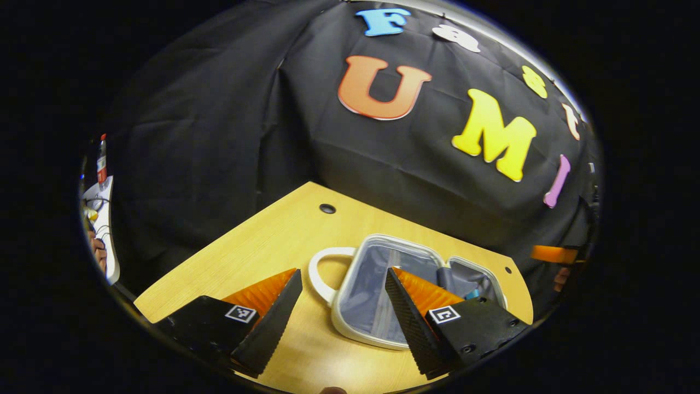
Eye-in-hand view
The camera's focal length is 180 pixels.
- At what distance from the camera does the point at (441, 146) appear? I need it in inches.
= 19.5
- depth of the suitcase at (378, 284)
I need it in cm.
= 24.1
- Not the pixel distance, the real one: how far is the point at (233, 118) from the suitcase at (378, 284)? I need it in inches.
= 26.3
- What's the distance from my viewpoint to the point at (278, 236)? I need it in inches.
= 13.9
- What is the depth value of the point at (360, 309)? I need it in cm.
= 18.9
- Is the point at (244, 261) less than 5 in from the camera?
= no
